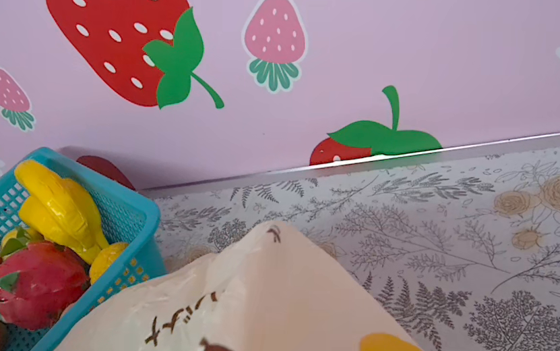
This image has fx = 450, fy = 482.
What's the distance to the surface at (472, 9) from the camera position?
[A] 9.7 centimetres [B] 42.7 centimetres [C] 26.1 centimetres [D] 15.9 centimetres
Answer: B
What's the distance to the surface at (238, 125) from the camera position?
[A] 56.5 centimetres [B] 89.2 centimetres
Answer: A
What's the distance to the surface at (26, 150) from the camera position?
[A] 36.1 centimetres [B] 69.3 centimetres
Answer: B
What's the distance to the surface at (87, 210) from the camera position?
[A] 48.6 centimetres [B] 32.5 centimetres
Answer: A
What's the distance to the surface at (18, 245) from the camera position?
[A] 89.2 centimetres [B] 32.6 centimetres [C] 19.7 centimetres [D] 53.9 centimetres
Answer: D
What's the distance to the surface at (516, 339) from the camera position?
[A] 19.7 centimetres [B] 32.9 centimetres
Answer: B
